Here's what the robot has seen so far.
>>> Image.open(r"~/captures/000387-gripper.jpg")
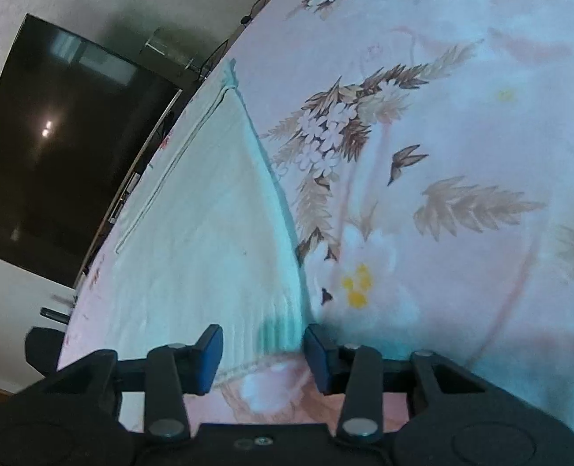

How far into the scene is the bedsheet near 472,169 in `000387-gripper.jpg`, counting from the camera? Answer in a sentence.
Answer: The depth is 12 cm.
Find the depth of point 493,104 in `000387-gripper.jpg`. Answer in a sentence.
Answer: The camera is 12 cm from point 493,104 in `000387-gripper.jpg`.
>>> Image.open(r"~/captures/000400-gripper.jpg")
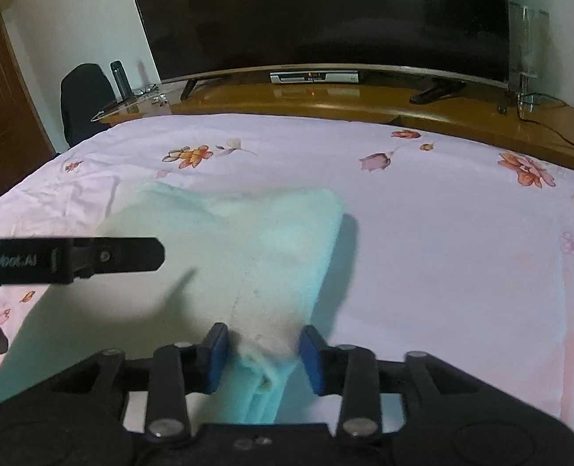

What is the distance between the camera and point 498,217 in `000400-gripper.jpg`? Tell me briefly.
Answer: Roughly 23 cm.
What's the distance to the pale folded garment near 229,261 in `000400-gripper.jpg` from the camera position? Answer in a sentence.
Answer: I'd say 18 cm.
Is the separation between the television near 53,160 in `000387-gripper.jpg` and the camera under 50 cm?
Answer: no
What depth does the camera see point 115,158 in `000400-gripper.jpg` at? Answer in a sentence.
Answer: It's roughly 45 cm from the lens.
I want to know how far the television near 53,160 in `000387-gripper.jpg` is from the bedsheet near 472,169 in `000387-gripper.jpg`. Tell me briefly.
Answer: Looks like 138 cm.
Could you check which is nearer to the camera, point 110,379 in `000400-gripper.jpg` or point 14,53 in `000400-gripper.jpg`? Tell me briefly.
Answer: Going with point 110,379 in `000400-gripper.jpg`.
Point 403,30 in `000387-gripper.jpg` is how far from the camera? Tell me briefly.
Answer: Approximately 19 cm.
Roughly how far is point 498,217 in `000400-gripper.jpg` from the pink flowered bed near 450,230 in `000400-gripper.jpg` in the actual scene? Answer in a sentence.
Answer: I get 5 cm.
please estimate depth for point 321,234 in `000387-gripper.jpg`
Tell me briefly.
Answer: 17 cm, roughly.
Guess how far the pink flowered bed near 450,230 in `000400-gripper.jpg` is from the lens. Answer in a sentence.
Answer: I'd say 23 cm.
